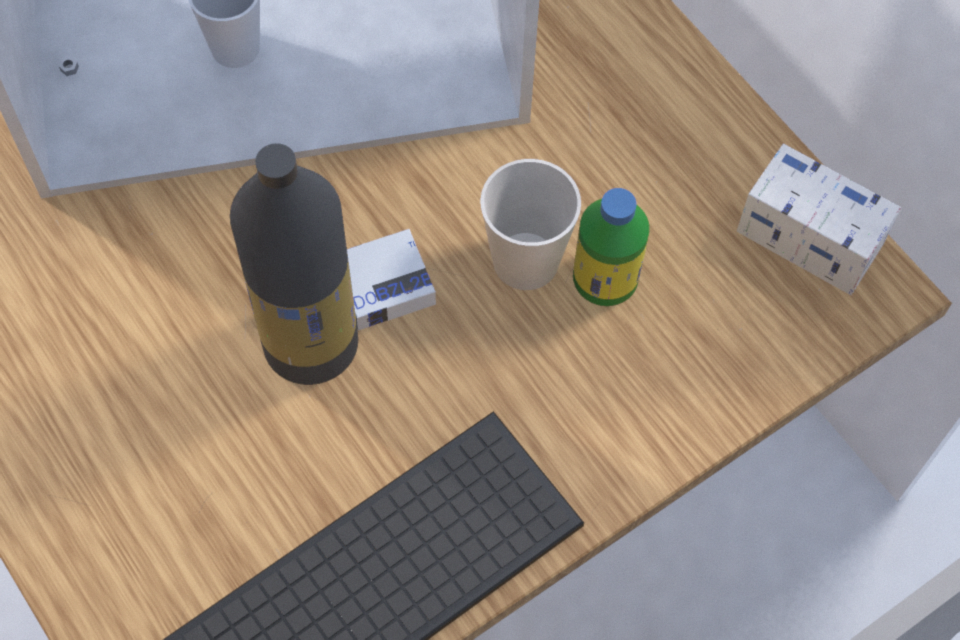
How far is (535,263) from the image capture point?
4.631 ft

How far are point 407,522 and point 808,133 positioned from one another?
862 millimetres

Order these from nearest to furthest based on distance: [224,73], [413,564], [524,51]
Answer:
1. [413,564]
2. [524,51]
3. [224,73]

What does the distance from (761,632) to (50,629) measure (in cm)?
117.4

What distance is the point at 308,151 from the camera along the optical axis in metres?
1.528

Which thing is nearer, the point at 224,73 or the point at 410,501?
the point at 410,501

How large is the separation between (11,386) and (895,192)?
1.031 metres

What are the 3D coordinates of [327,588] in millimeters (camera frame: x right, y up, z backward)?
(-128, -226, -1332)

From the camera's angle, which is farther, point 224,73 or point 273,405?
point 224,73

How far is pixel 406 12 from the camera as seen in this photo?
62.99 inches

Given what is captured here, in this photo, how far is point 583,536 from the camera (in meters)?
1.370

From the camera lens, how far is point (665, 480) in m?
1.393

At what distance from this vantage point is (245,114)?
5.063ft

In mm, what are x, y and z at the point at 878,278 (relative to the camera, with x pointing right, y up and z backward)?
(374, 39, -1485)

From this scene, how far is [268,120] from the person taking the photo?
1.540 metres

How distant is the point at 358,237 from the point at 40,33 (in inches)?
15.56

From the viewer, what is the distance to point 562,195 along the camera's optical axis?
4.675ft

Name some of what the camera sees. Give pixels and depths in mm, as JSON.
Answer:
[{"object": "cup", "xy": [529, 217], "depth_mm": 1477}, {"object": "nut", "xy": [68, 62], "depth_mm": 1563}]
